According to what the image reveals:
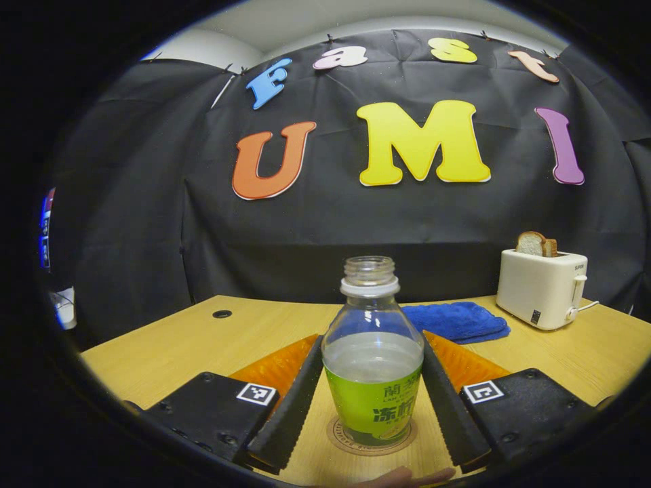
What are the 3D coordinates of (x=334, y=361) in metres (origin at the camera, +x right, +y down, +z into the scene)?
(0.002, 0.071, 0.101)

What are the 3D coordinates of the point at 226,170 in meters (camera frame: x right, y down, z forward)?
(-0.368, -0.294, 0.685)

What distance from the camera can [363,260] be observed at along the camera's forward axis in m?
0.110

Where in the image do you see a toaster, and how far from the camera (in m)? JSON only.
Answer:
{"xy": [540, 288], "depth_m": 0.223}

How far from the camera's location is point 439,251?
17.62 inches

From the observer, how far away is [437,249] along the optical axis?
1.469 feet

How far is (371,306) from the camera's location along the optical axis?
10.4 centimetres

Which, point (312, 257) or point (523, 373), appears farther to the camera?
point (312, 257)

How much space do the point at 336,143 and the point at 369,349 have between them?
1.926ft

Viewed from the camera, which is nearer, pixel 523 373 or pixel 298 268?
pixel 523 373

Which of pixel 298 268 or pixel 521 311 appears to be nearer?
pixel 521 311

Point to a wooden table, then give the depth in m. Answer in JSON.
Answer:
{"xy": [205, 339], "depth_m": 0.345}

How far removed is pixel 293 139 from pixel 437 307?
646mm

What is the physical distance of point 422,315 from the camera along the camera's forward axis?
1.100 ft

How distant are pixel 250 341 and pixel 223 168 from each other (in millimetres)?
655

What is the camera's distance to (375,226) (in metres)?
0.498

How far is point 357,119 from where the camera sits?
52.3 cm

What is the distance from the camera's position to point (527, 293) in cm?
26.0

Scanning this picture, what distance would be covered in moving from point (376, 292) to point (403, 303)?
447mm

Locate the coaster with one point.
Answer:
[341,440]

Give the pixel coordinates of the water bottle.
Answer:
(372,359)
